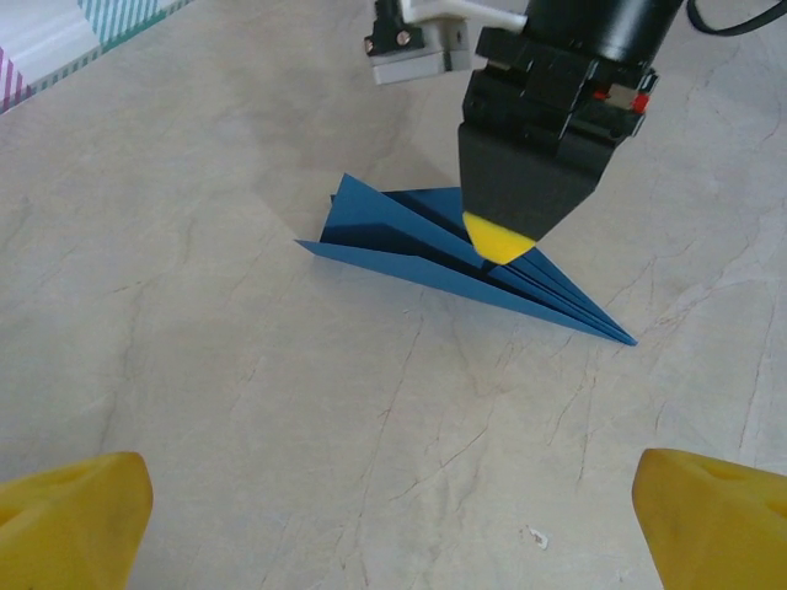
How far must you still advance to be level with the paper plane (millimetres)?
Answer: roughly 217 millimeters
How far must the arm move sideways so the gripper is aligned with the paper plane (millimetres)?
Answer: 10 millimeters right
